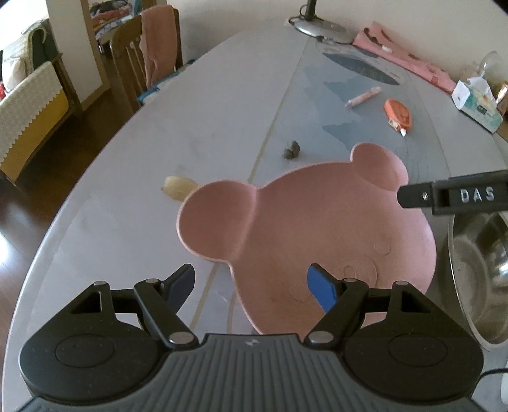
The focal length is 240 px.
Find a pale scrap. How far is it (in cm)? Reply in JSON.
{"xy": [178, 187], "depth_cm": 22.3}
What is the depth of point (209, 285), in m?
0.189
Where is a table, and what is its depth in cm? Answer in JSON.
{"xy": [190, 111], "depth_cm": 29.8}
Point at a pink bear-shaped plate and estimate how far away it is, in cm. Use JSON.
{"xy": [317, 228], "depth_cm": 21.4}
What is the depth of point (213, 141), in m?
0.271
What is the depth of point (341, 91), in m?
0.358
